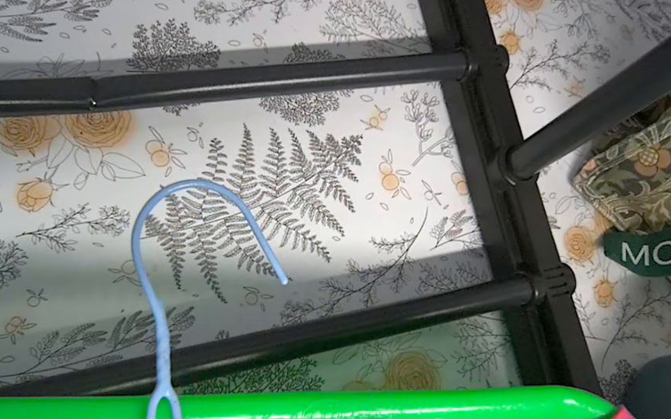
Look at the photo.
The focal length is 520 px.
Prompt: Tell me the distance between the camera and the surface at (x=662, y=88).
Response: 26.2 cm

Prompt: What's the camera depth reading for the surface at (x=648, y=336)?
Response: 40.3 cm

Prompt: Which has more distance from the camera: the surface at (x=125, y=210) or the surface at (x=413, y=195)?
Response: the surface at (x=413, y=195)

